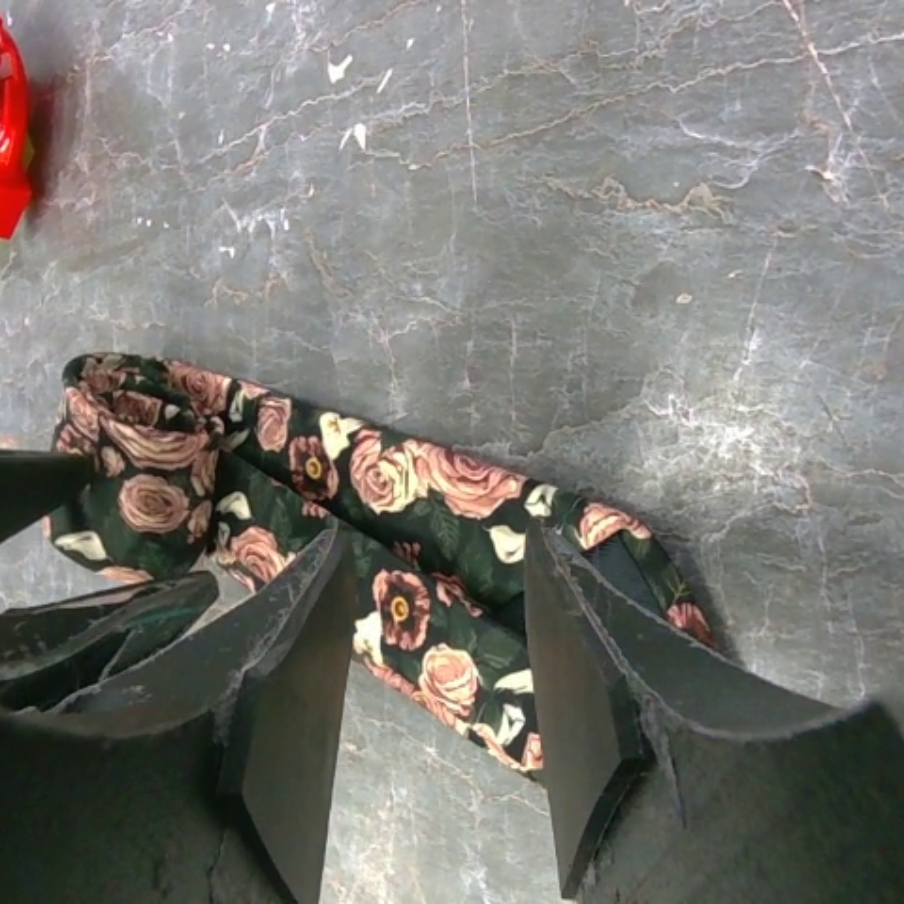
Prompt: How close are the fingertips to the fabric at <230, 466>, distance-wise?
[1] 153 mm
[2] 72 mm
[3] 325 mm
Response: [1] 153 mm

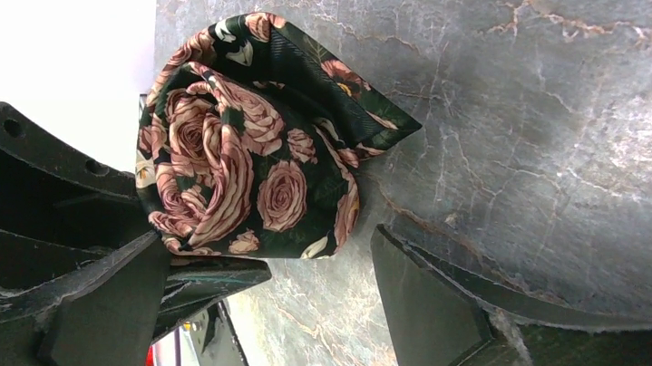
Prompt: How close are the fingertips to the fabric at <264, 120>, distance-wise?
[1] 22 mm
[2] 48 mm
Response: [2] 48 mm

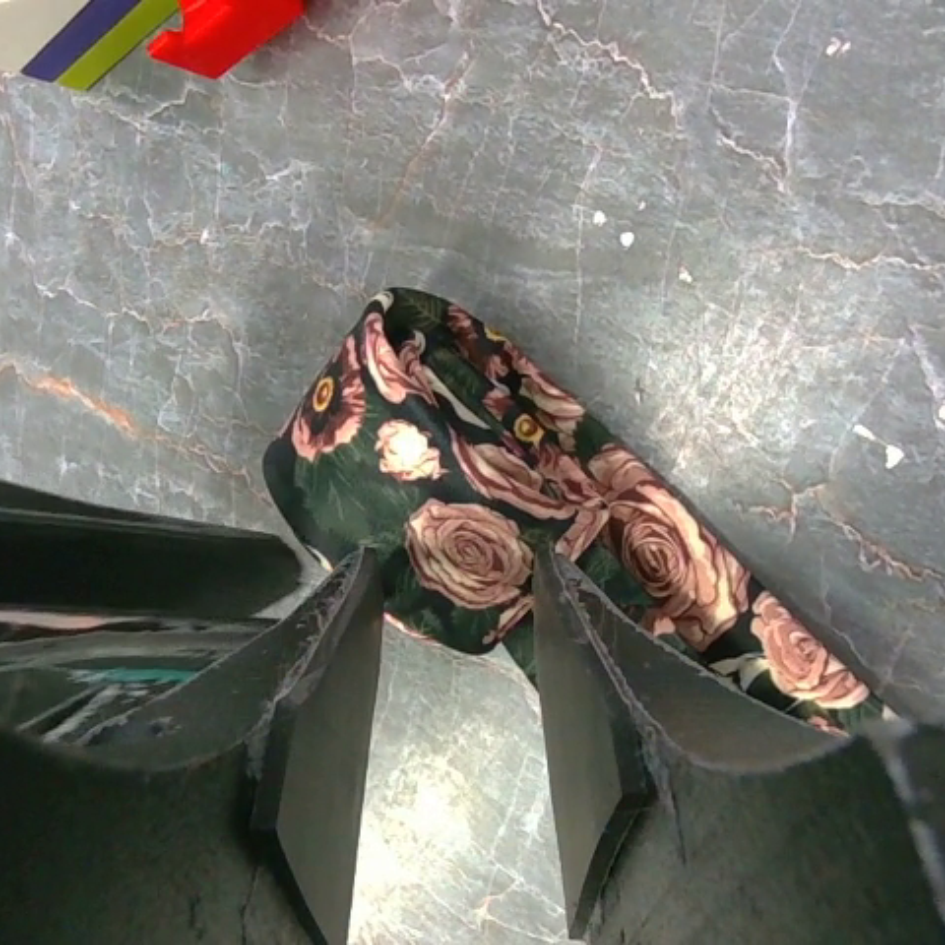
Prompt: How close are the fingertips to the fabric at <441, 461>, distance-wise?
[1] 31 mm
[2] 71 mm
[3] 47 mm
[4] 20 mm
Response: [4] 20 mm

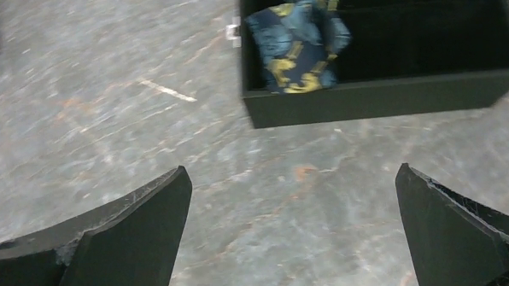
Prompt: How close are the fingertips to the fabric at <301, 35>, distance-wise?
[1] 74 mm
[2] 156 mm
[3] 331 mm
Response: [2] 156 mm

